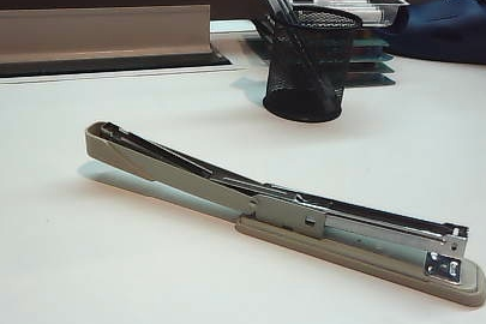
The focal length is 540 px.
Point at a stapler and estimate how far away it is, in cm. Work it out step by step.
Location: (291, 211)
Edges: (85, 143), (482, 271)
Size in pixels = √((482 - 85)² + (271 - 143)²) = 417 px
Actual size ≈ 28.8 cm
Distance = focal length · actual size / size in pixels = 540 · 28.8 / 417 = 37.3 cm
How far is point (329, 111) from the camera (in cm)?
55.8
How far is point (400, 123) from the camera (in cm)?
56.0
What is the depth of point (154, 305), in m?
0.325
